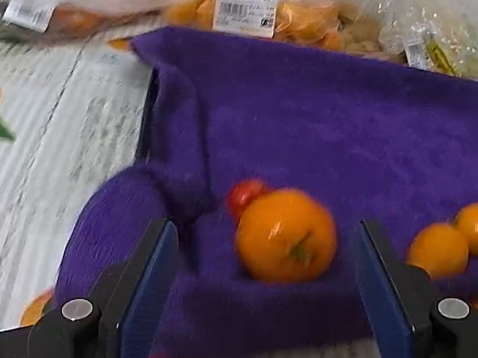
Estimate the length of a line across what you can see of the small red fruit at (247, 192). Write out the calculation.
True size ≈ 2.2 cm
Edge pixels: (228, 209), (262, 180)
Size in the image = sqrt((262 - 228)^2 + (209 - 180)^2) = 45 px
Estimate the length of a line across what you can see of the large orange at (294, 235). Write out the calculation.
True size ≈ 4.2 cm
Edge pixels: (235, 235), (335, 235)
Size in the image = 335 - 235 = 100 px
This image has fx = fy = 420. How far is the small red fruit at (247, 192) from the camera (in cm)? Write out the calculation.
Depth = focal length * true size / size in the image = 420 * 2.2 / 45 = 20.5 cm
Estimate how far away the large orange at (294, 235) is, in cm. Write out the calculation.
Depth = focal length * true size / size in the image = 420 * 4.2 / 100 = 17.6 cm
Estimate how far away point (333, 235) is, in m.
0.176
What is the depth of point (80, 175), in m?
0.211
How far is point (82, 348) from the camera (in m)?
0.067
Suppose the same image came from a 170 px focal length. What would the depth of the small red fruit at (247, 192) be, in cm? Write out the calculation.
Depth = focal length * true size / size in the image = 170 * 2.2 / 45 = 8.3 cm
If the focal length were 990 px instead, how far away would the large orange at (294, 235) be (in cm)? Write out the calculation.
Depth = focal length * true size / size in the image = 990 * 4.2 / 100 = 41.6 cm
